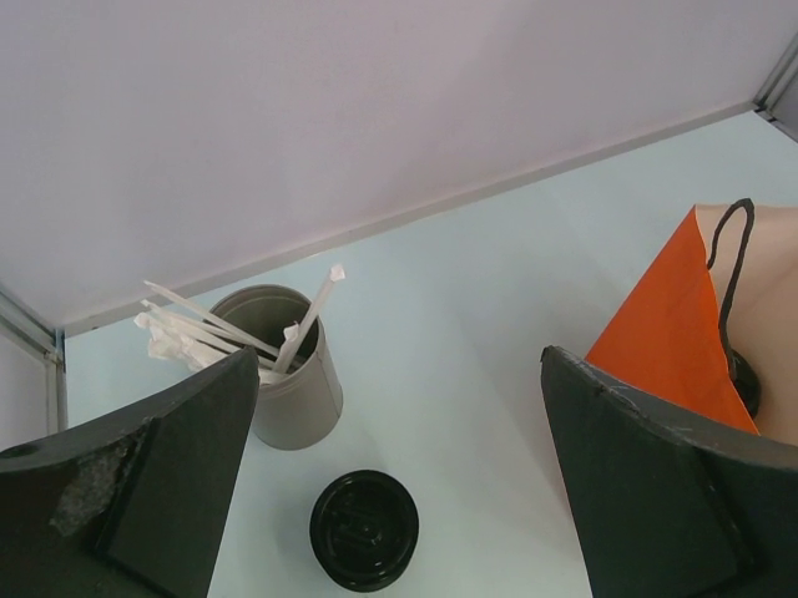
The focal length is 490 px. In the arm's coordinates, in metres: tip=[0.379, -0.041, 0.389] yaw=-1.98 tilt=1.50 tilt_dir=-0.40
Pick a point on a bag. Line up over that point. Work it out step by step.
Bag: at (716, 360)
Where the gripper would land: (416, 540)
Offset right in the picture ≈ 0.175 m
Offset up in the picture ≈ 0.061 m
Picture right, in the arm's axes = (cos(yaw), sin(yaw)) = (cos(-1.98), sin(-1.98)) = (-0.398, -0.917)
Picture up, in the arm's axes = (-sin(yaw), cos(yaw)) = (0.917, -0.398)
Move = offset right × picture right + offset up × picture up = 0.175 × (-0.398, -0.917) + 0.061 × (0.917, -0.398) = (-0.014, -0.185) m
New position = tip + move = (0.379, -0.041) + (-0.014, -0.185) = (0.365, -0.226) m
Distance to move = √((-0.014)² + (-0.185)²) = 0.186 m
Lined up before moving (within 0.02 m)? 0.186 ≥ 0.02, so no
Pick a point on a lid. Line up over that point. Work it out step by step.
Lid: at (364, 520)
Where the gripper would land: (416, 540)
Offset right in the picture ≈ -0.045 m
Offset up in the picture ≈ 0.019 m
Picture right, in the arm's axes = (cos(yaw), sin(yaw)) = (cos(-1.98), sin(-1.98)) = (-0.398, -0.917)
Picture up, in the arm's axes = (-sin(yaw), cos(yaw)) = (0.917, -0.398)
Move = offset right × picture right + offset up × picture up = -0.045 × (-0.398, -0.917) + 0.019 × (0.917, -0.398) = (0.035, 0.034) m
New position = tip + move = (0.379, -0.041) + (0.035, 0.034) = (0.414, -0.007) m
Distance to move = √(0.035² + 0.034²) = 0.049 m
Lined up before moving (within 0.02 m)? 0.049 ≥ 0.02, so no
